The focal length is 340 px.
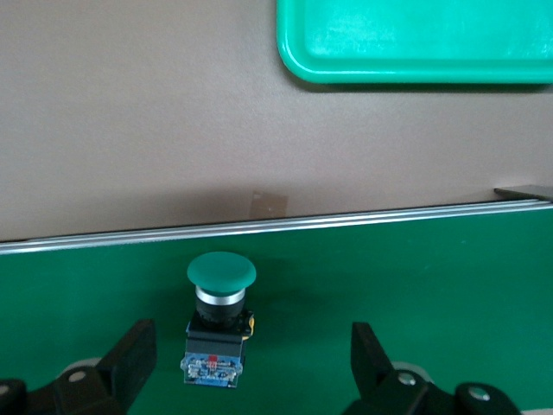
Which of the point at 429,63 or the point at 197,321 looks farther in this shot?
the point at 429,63

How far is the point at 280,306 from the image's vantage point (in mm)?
217

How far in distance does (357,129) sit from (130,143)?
0.179 m

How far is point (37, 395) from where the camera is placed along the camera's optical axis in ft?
0.340

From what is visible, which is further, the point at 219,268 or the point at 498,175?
the point at 498,175

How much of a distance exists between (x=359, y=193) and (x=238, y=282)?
14.1cm

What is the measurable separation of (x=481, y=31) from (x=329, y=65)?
0.401 feet

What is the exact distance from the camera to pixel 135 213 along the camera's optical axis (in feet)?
0.893

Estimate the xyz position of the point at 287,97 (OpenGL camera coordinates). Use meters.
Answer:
(0.007, 0.086, -0.258)

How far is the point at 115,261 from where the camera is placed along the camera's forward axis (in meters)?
0.207

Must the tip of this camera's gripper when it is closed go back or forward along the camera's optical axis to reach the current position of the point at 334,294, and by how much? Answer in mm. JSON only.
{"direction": "forward", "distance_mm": 52}

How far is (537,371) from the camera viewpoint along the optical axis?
23.1 centimetres

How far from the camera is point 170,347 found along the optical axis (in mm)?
219

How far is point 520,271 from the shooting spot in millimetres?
218

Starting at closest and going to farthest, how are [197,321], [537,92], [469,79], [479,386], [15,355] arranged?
1. [479,386]
2. [197,321]
3. [15,355]
4. [469,79]
5. [537,92]

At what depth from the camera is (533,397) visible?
23.4 cm

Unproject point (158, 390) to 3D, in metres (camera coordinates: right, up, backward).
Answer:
(-0.081, -0.123, -0.225)

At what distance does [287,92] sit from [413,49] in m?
0.101

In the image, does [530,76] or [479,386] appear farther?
[530,76]

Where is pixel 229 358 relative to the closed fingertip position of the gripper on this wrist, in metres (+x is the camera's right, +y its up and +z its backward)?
(-0.015, -0.019, -0.011)

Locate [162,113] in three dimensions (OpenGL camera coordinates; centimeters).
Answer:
(-9.0, 7.4, -25.8)

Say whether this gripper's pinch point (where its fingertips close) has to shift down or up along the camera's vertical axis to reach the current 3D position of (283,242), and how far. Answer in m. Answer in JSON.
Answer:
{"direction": "up", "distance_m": 0.039}

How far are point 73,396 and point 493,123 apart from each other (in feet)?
1.030

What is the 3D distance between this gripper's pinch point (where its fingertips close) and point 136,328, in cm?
5.6

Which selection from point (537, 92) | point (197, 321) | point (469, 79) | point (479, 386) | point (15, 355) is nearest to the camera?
point (479, 386)

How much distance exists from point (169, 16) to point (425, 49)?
194mm

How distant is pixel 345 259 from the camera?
212mm
